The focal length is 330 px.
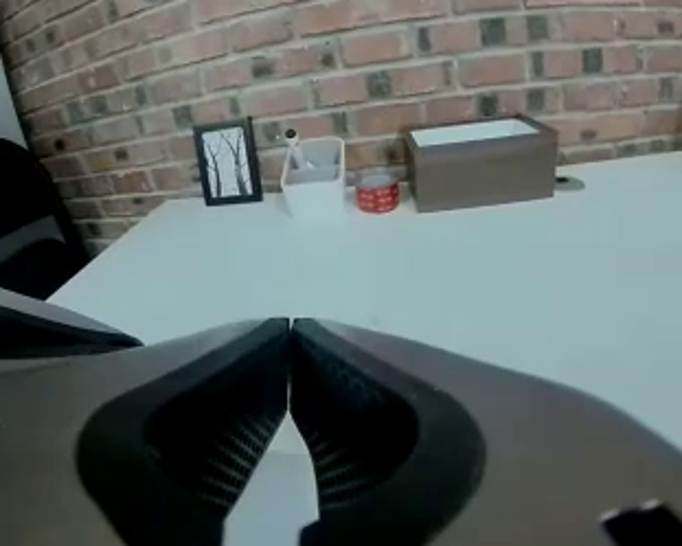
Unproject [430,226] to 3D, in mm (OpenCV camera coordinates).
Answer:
(118, -57, 433)

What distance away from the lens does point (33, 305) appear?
9.2 centimetres

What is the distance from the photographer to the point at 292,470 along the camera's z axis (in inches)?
8.79

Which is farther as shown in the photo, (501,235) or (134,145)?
(134,145)

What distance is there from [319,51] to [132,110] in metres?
0.388

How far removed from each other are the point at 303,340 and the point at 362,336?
18mm

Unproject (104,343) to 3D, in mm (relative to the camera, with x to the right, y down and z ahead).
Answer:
(-77, 28, 99)

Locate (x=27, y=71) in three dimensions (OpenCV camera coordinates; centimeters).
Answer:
(-71.3, -40.0, 45.3)

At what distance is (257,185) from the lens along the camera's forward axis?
55.2cm

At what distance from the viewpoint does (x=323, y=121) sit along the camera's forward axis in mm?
507

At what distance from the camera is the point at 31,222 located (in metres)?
0.511

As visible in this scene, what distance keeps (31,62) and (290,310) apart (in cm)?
78.7

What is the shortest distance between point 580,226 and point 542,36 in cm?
30.4

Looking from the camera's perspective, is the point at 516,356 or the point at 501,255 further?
the point at 501,255

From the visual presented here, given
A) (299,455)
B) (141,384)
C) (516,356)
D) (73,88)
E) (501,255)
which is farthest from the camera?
(73,88)

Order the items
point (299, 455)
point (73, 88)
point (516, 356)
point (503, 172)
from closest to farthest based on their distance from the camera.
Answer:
point (299, 455)
point (516, 356)
point (503, 172)
point (73, 88)

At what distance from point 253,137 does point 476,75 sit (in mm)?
389

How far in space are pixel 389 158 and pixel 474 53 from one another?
22.2 cm

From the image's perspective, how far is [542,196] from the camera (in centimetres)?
43.3

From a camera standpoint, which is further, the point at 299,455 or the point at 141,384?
the point at 299,455

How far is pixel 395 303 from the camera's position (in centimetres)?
34.0

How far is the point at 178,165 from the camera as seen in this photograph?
57.6cm

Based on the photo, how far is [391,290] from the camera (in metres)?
0.355
